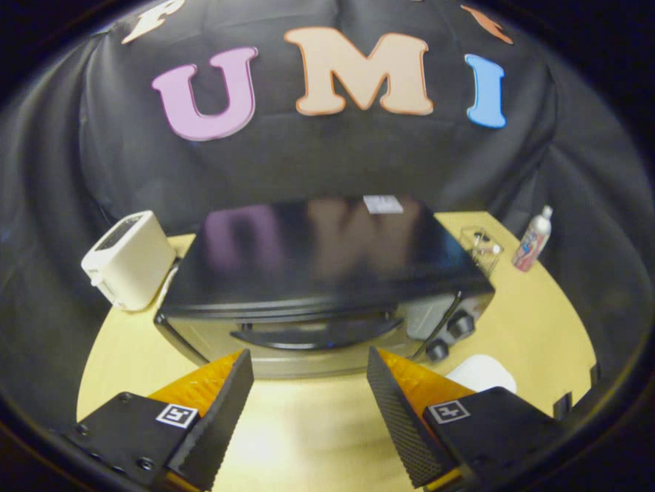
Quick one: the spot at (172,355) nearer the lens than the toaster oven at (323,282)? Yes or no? no
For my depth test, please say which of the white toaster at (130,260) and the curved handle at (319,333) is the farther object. The white toaster is farther.
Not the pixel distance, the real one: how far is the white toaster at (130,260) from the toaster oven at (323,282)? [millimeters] The distance is about 416 millimeters.
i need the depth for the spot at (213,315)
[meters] Maybe 0.177 meters.
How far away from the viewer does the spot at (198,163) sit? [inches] Close to 21.4 inches.
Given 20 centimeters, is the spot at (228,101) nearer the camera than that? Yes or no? no
